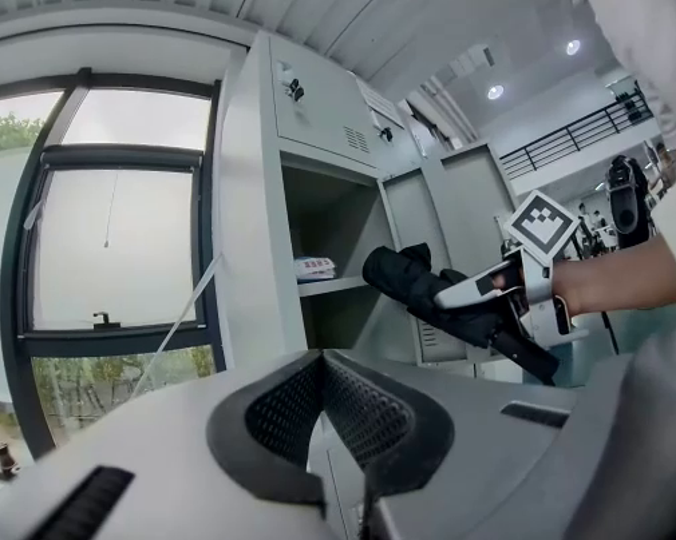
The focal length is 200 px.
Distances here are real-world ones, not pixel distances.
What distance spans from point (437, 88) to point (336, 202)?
17.943 feet

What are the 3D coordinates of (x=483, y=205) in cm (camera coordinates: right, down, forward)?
(28.5, -11.9, 33.8)

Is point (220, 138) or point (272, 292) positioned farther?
point (220, 138)

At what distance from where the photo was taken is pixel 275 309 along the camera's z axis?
0.787ft

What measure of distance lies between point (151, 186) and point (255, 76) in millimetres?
751

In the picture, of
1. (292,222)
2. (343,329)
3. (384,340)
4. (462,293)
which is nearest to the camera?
(462,293)

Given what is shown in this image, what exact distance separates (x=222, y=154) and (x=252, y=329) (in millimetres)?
600

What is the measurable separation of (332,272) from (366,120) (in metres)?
0.432

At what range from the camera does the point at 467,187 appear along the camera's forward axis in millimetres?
352

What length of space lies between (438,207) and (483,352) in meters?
0.284

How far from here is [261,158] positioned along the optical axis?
25.4 cm

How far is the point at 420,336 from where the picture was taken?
0.399 meters

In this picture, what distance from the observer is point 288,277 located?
0.248 meters

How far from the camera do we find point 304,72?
0.356 meters

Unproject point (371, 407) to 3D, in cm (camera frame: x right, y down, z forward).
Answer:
(1.4, 5.5, 7.4)

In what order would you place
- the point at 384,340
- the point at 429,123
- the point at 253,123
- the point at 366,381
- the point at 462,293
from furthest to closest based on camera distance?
the point at 429,123 > the point at 384,340 > the point at 253,123 > the point at 462,293 > the point at 366,381

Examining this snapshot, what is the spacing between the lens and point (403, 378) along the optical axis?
78mm

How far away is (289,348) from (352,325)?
34.6cm

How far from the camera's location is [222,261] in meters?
0.554

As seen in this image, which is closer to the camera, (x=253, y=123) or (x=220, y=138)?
(x=253, y=123)

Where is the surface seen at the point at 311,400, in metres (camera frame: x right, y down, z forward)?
(-0.012, 0.067, 0.094)

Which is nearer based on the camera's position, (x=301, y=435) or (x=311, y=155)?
(x=301, y=435)

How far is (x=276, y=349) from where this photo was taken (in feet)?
0.810
